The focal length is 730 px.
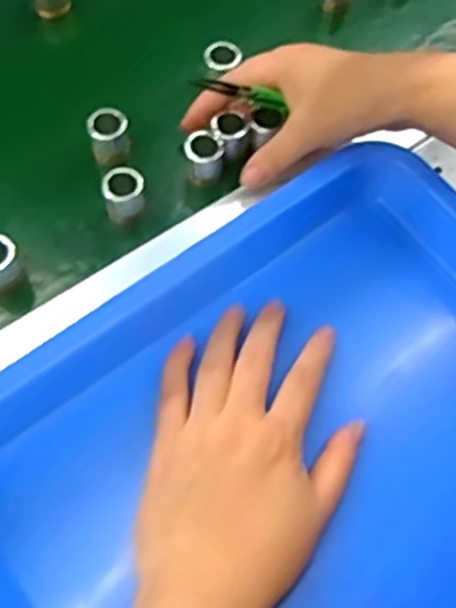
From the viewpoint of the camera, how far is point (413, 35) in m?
0.509

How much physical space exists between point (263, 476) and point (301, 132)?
0.186 meters

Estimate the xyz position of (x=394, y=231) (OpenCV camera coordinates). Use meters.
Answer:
(0.101, -0.045, 0.439)

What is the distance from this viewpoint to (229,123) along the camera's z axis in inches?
17.16

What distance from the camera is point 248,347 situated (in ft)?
1.245

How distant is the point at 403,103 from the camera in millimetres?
373

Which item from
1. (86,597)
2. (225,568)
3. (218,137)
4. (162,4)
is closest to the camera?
(225,568)

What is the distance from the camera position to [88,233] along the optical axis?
449 mm

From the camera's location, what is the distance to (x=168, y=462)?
0.351 meters

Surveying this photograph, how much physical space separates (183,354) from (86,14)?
0.298 metres

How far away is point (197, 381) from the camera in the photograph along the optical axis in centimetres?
37.2

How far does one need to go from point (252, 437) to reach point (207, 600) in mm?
73

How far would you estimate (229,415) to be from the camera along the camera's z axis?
357mm

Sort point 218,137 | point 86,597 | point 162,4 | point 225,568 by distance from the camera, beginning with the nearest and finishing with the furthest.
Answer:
point 225,568 → point 86,597 → point 218,137 → point 162,4

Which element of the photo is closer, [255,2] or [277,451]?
[277,451]

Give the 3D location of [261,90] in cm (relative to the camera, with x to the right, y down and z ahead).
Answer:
(2.0, -12.5, 41.5)

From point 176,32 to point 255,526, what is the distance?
0.404 m

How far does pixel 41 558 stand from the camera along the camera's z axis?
1.166 ft

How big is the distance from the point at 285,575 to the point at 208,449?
6.4 centimetres

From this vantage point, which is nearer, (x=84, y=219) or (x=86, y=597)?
(x=86, y=597)

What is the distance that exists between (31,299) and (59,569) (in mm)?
155

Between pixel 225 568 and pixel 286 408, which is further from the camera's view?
pixel 286 408

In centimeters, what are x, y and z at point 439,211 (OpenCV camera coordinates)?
(12.1, -5.3, 41.3)
